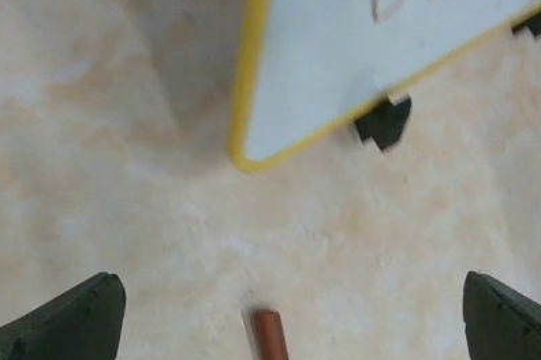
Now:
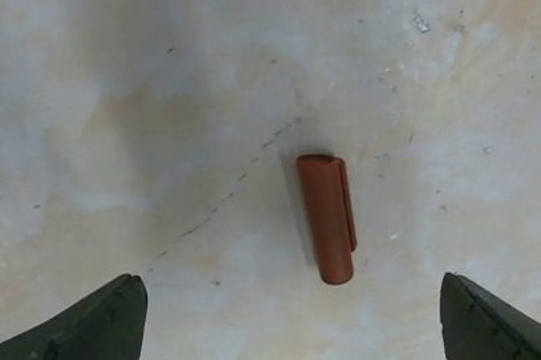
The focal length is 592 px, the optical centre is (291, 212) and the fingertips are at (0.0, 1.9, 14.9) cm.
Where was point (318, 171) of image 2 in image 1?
[268, 319]
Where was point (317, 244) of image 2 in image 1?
out of view
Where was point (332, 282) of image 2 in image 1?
out of view
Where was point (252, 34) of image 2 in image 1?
[225, 243]
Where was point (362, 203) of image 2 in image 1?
[290, 341]
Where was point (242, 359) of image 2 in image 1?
out of view
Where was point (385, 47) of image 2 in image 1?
[292, 246]
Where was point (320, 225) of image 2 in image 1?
[269, 355]
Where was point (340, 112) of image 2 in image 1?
[273, 285]
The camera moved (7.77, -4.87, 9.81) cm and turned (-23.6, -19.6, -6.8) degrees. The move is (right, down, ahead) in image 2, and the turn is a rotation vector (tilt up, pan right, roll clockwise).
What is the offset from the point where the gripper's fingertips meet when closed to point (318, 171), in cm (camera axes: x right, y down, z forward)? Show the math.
In image 1: (268, 319)
Lens distortion: small
With the camera's turn undone = (268, 319) rotated by (23.6, 19.6, 6.8) degrees = (482, 78)
Disparity in x = 482 − 318 = 164 px
Pixels from centre = 482 − 291 = 191 px
Depth = (focal length × move right − pixels from centre × move ahead) ÷ disparity = (592 × 7.77 − 191 × 9.81) ÷ 164 = (4599.84 − 1873.71) ÷ 164 = 2726.13 ÷ 164 = 16.6 cm
Right of the camera = (x − centre x) × depth ÷ focal length = (318 − 291) × 16.6 ÷ 592 = 0.8 cm
Down from the camera = (y − centre y) × depth ÷ focal length = (171 − 212) × 16.6 ÷ 592 = -1.1 cm
From the fingertips = (right, down, depth) − fingertips = (0.8, -1.1, 16.6) − (0.0, 1.9, 14.9) = (0.8, -3.0, 1.7) cm
Between the fingers? no
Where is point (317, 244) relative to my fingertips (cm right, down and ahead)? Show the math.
In image 1: out of view, so can't triangulate
Estimated depth ≈ 17.9 cm
Right of the camera = (x − centre x) × depth ÷ focal length = (317 − 291) × 17.9 ÷ 592 = 0.8 cm
Down from the camera = (y − centre y) × depth ÷ focal length = (244 − 212) × 17.9 ÷ 592 = 1.0 cm
From the fingertips = (right, down, depth) − fingertips = (0.8, 1.0, 17.9) − (0.0, 1.9, 14.9) = (0.8, -0.9, 3.0) cm
Between the fingers? no
